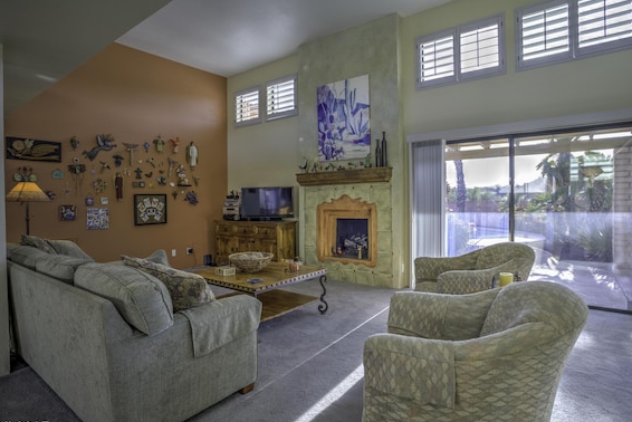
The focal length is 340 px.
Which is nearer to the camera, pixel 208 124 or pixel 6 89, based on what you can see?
pixel 6 89

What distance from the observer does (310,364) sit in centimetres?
264

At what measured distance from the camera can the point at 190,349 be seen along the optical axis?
72.9 inches

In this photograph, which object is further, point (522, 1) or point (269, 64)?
point (269, 64)

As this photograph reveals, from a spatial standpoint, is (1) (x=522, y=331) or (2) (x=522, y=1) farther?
(2) (x=522, y=1)

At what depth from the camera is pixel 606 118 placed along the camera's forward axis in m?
3.70

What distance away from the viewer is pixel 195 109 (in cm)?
674

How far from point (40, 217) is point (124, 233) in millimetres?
1165

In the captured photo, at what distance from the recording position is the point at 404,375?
1.32m

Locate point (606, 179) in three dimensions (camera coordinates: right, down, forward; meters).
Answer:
(3.24, -0.35, 3.88)

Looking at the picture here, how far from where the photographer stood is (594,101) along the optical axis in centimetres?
380

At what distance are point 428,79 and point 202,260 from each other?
5157 millimetres

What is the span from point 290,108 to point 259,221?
2.18m

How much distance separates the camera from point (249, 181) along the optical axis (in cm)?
702

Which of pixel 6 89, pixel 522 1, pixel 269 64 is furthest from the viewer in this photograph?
pixel 269 64

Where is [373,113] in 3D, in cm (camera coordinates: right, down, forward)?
(87, -148, 520)

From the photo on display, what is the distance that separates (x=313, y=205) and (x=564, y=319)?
15.5ft

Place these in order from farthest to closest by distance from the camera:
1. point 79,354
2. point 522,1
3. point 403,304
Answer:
1. point 522,1
2. point 403,304
3. point 79,354

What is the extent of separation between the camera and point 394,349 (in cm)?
135

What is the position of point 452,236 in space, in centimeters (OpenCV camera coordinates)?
(193, 36, 486)

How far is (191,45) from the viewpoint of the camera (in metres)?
5.69

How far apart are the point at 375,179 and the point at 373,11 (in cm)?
236

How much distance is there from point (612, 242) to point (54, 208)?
713cm
